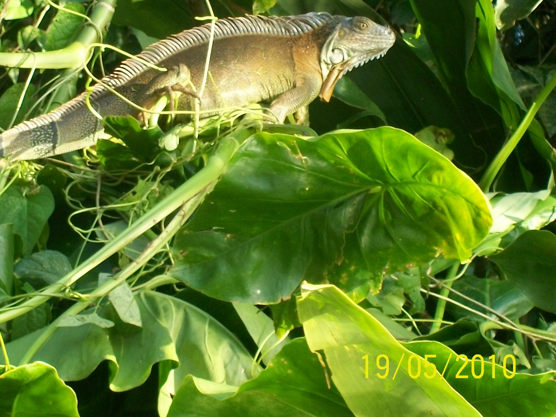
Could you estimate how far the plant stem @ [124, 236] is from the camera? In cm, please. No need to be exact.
about 118 centimetres
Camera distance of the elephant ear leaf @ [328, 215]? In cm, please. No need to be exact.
about 125 centimetres
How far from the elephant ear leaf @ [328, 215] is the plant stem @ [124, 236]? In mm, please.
about 240 millimetres
